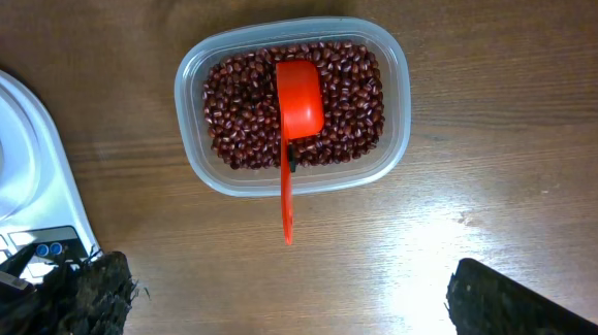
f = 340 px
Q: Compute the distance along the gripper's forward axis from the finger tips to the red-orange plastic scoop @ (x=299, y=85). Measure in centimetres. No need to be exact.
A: 16 centimetres
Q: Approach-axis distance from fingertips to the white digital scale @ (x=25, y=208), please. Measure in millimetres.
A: 186 millimetres
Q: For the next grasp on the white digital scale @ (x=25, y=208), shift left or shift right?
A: Left
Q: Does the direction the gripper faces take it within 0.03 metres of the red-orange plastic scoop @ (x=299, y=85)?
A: Yes
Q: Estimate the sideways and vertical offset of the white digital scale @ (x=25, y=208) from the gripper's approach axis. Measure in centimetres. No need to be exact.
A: Left by 25 centimetres / down by 11 centimetres
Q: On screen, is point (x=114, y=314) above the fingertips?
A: No
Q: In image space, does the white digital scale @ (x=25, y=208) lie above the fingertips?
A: Yes
